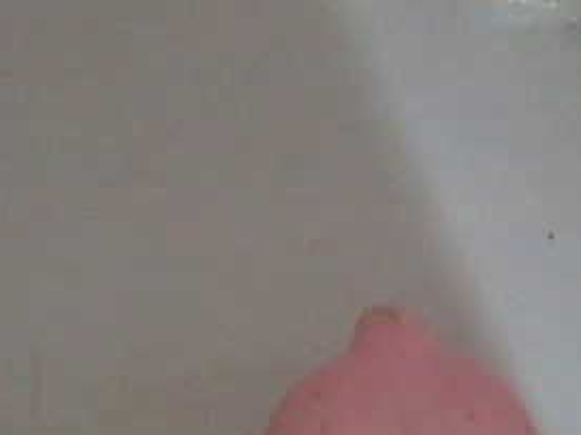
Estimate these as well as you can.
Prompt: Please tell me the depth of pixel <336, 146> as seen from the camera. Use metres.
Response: 0.106 m.

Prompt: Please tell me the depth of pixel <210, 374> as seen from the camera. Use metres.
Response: 0.101 m.

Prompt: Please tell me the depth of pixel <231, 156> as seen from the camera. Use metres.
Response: 0.107 m.

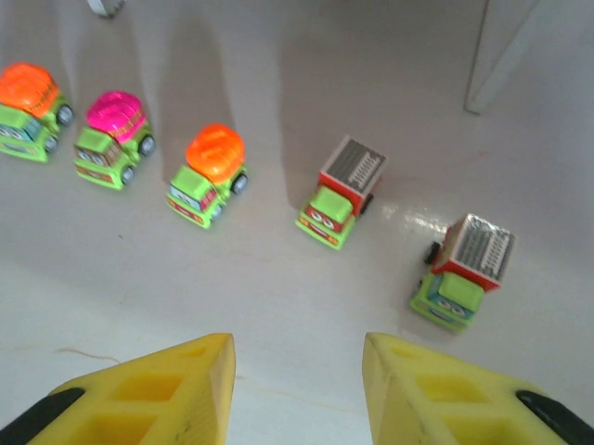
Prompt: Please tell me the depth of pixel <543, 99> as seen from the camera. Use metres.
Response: 0.255 m.

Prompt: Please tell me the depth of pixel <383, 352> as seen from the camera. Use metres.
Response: 0.078 m.

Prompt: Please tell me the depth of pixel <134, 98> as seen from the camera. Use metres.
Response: 0.208 m.

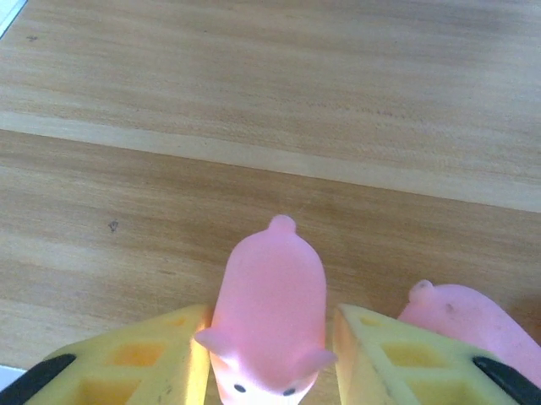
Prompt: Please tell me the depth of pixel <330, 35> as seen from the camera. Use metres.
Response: 0.150 m.

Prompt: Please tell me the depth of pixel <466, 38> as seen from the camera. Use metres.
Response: 0.149 m.

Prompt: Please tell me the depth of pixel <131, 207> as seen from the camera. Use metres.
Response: 0.117 m.

